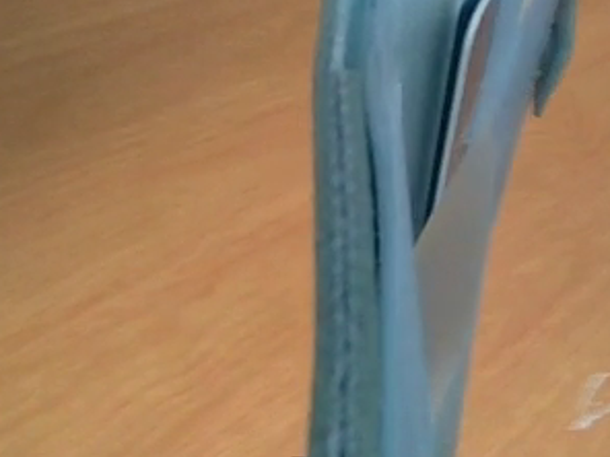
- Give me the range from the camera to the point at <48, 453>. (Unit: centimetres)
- approximately 32.6 cm
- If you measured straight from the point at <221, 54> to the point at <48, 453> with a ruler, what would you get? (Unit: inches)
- approximately 8.7 in
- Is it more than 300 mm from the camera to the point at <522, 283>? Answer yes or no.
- yes
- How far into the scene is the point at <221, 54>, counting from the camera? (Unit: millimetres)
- approximately 435 mm
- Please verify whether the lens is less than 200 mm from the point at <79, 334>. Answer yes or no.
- no
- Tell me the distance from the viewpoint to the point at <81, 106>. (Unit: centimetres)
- approximately 39.2 cm
